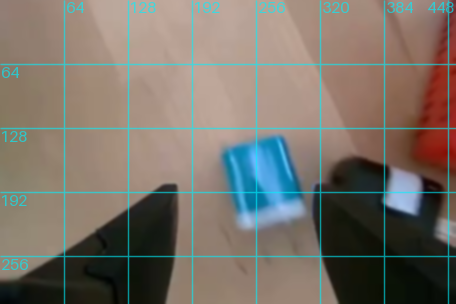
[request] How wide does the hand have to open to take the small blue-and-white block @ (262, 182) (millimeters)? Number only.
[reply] 26
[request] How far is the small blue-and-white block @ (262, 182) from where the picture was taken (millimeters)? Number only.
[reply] 152
